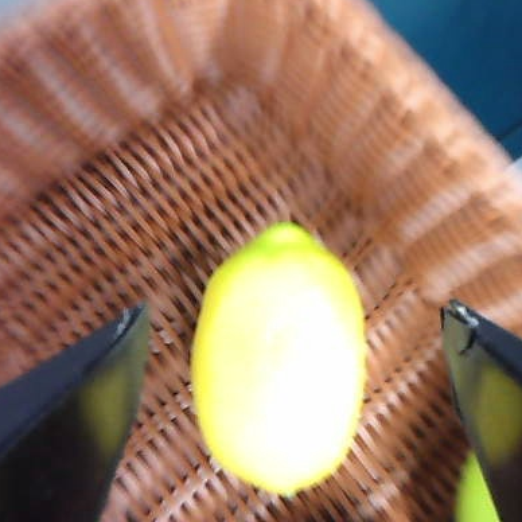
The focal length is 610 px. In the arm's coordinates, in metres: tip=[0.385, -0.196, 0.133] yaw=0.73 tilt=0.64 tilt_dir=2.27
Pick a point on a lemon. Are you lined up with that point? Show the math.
Lemon: at (280, 337)
Going straight down, the gripper lands at: (298, 355)
Error right in the image ~ -0.005 m
Error up in the image ~ 0.005 m
Image right, in the arm's axes = (cos(yaw), sin(yaw)) = (cos(0.73), sin(0.73)) = (0.745, 0.667)
Image up, in the arm's axes = (-sin(yaw), cos(yaw)) = (-0.667, 0.745)
Move = error right * image right + error up * image up = -0.005 * (0.745, 0.667) + 0.005 * (-0.667, 0.745) = (-0.007, 0.000) m
Target = tip + move = (0.385, -0.196) + (-0.007, 0.000) = (0.378, -0.196) m
Length of the move = sqrt((-0.007)**2 + 0.000**2) = 0.007 m
Lined up (within 0.02 m)? 0.007 < 0.02, so yes
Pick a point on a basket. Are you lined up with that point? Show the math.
Basket: at (209, 90)
Going straight down, the gripper lands at: (298, 355)
Error right in the image ~ -0.036 m
Error up in the image ~ 0.110 m
Image right, in the arm's axes = (cos(yaw), sin(yaw)) = (cos(0.73), sin(0.73)) = (0.745, 0.667)
Image up, in the arm's axes = (-sin(yaw), cos(yaw)) = (-0.667, 0.745)
Move = error right * image right + error up * image up = -0.036 * (0.745, 0.667) + 0.110 * (-0.667, 0.745) = (-0.100, 0.058) m
Target = tip + move = (0.385, -0.196) + (-0.100, 0.058) = (0.285, -0.138) m
Length of the move = sqrt((-0.100)**2 + 0.058**2) = 0.116 m
Lined up (within 0.02 m)? 0.116 >= 0.02, so no
